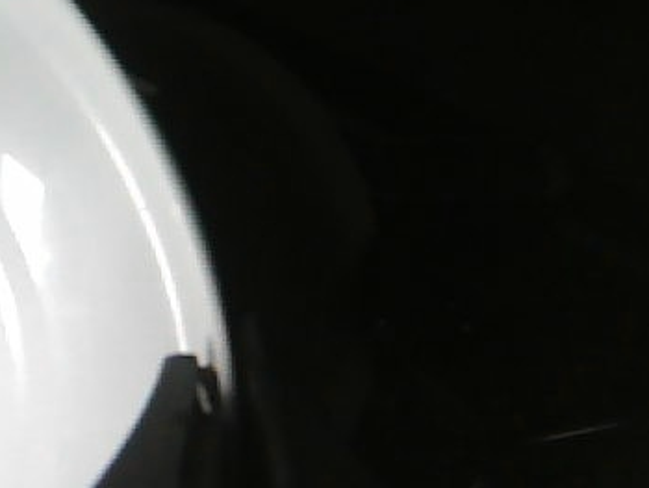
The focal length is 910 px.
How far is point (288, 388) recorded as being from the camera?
0.340 ft

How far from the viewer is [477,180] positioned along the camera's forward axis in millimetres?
182

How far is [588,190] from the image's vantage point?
0.596 ft

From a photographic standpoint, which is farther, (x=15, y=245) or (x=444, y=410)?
(x=444, y=410)

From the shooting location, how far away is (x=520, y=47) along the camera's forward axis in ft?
0.587

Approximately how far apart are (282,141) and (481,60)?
0.136 feet

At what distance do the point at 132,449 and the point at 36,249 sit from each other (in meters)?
0.054

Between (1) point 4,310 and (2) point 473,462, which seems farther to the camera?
(2) point 473,462

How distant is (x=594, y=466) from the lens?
18.6cm

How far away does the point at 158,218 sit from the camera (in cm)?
12.6

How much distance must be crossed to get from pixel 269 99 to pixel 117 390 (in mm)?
76

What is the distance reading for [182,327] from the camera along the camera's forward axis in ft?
0.411

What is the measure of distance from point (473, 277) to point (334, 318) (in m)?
0.028

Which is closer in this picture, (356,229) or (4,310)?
(4,310)

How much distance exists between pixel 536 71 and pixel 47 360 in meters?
0.106

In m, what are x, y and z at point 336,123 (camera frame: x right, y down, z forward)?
(0.002, -0.024, 0.184)

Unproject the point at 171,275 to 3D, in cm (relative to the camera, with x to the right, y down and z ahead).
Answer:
(-2.1, 0.4, 12.6)

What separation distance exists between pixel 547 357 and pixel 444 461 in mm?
29

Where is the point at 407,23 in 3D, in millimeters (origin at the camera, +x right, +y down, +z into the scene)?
(16, -43, 180)

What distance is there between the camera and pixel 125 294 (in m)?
0.129

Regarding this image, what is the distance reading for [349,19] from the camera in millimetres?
181
